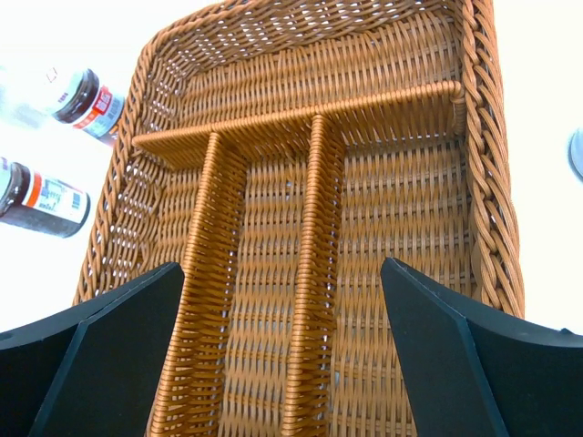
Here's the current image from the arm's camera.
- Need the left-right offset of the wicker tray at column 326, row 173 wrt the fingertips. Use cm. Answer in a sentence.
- To be in line with the wicker tray at column 326, row 173, the fingertips should slide 2.7 centimeters right.
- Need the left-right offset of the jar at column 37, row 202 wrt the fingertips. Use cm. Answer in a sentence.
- To be in line with the jar at column 37, row 202, the fingertips should slide 24.5 centimeters left.
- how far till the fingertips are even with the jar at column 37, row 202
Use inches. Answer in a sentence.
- Along the tool axis, the jar at column 37, row 202 sits beyond the tool tip by 6.3 inches.
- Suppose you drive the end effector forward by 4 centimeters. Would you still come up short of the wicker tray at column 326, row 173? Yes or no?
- Yes
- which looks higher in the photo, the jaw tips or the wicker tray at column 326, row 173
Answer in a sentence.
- The wicker tray at column 326, row 173 is higher in the photo.
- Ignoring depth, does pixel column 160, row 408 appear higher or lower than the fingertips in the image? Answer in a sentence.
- Pixel column 160, row 408 is lower in the image.
